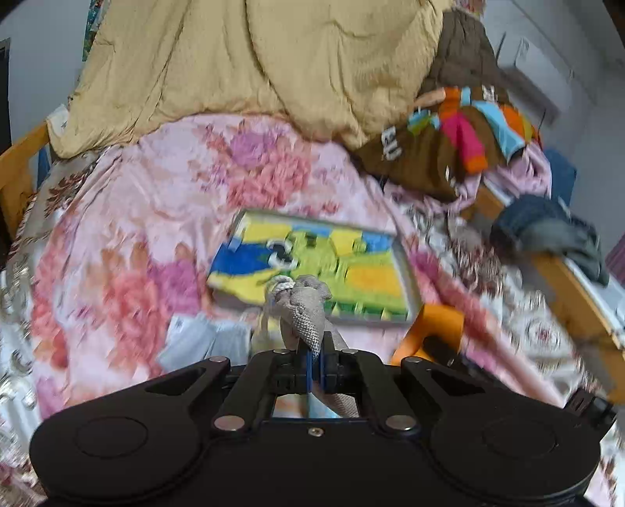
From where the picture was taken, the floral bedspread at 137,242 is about 39.5 cm away.
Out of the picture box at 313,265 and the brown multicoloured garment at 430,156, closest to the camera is the picture box.
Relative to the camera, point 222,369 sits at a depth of 8.7 cm.
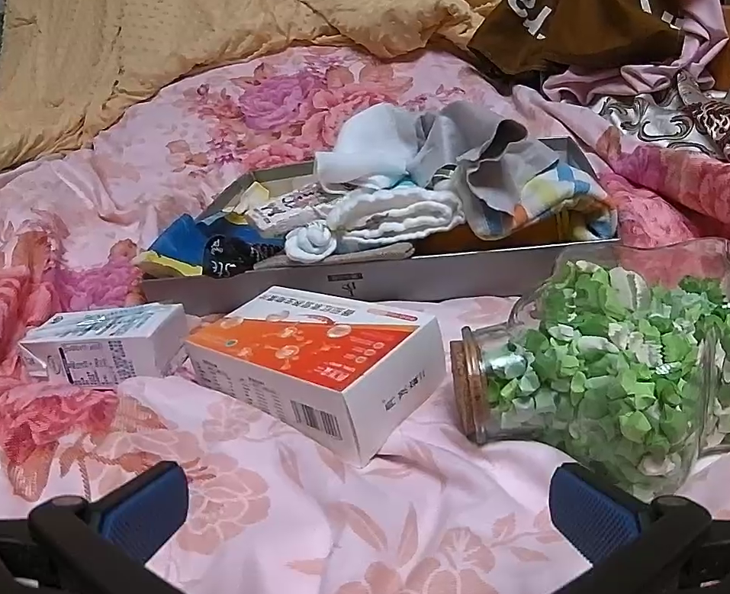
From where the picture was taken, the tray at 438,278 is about 36.4 cm away.
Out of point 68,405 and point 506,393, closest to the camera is point 506,393.
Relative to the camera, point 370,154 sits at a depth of 40.6 cm.
